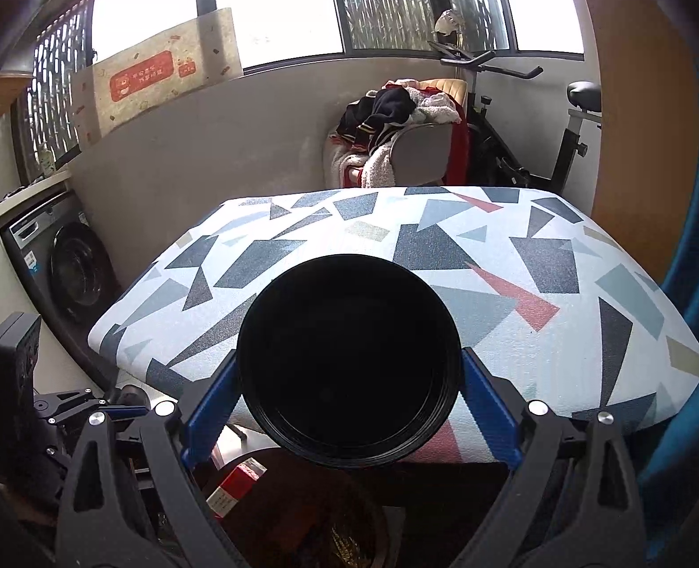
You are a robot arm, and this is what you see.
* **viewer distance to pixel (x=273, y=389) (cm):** 11.4
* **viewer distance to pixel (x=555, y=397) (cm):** 16.7
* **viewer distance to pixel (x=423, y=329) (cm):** 12.2
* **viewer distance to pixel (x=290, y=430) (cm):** 10.3
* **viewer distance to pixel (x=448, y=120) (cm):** 84.1
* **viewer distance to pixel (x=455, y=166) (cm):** 98.1
